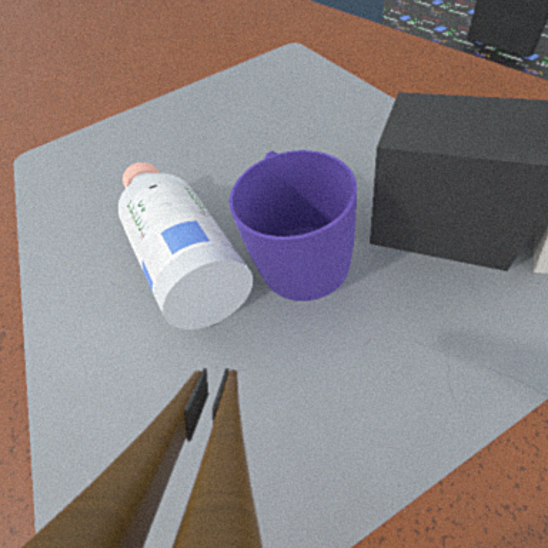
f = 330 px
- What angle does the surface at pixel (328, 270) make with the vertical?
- 3 degrees.
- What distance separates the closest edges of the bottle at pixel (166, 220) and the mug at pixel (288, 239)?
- 0.005m.
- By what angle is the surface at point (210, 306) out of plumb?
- 0 degrees.
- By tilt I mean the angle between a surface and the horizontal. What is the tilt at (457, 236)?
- 90 degrees.
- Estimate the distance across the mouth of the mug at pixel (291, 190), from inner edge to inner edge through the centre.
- 0.067m.
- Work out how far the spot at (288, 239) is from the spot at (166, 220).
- 0.086m.
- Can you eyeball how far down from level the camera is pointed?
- 54 degrees.
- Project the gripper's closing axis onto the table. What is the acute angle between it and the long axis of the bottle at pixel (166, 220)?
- 59 degrees.
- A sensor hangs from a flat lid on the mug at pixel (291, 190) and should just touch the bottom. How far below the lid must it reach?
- 0.064m.
